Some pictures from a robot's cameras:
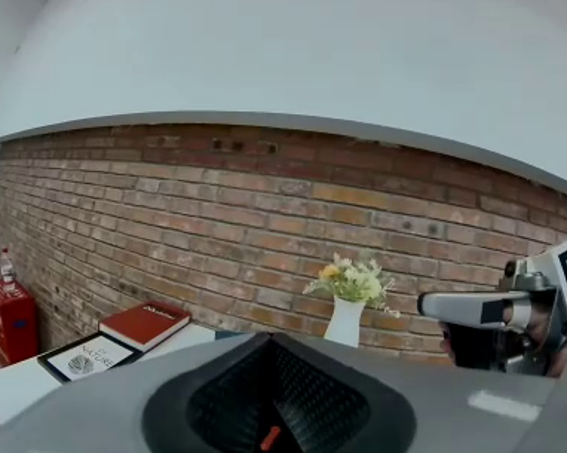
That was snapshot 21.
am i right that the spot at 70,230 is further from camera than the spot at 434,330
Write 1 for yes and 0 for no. 1
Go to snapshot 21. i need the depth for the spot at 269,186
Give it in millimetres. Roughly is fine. 701 millimetres
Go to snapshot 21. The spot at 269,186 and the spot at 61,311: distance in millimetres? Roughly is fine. 1252 millimetres
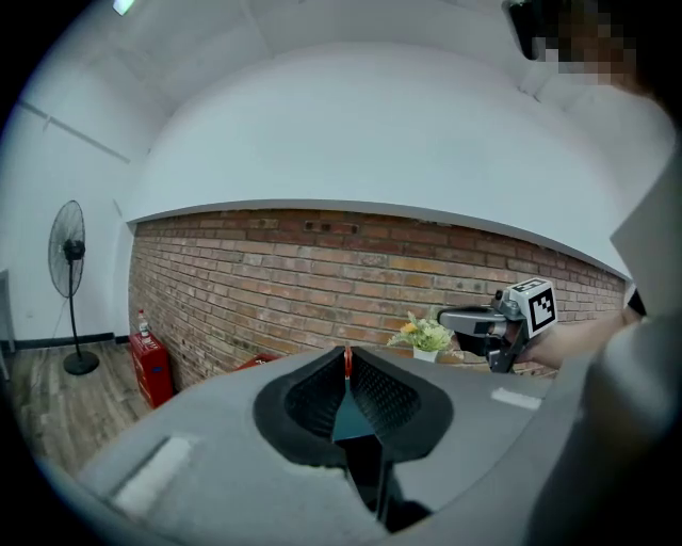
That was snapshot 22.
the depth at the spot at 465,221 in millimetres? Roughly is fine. 485 millimetres
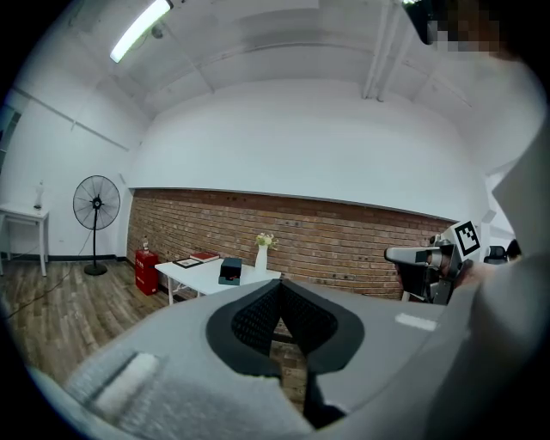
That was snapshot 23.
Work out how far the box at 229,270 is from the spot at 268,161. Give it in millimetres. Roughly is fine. 960 millimetres
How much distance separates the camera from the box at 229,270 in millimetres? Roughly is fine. 865 millimetres
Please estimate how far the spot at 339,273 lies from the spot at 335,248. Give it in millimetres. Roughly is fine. 228 millimetres
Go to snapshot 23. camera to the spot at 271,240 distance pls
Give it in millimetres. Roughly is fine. 1071 millimetres
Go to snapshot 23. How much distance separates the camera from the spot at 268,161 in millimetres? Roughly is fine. 1115 millimetres
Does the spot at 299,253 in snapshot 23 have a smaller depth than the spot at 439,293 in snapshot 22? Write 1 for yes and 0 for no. 0
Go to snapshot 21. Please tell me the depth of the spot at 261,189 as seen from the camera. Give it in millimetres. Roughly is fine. 704 millimetres
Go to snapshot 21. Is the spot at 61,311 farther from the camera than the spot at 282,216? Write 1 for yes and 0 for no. 1
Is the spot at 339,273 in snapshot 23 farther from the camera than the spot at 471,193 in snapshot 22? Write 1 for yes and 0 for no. 1
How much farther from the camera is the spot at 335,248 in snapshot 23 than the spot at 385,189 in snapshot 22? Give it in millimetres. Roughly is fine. 571 millimetres
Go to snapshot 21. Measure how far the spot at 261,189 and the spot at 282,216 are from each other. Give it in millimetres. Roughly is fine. 109 millimetres
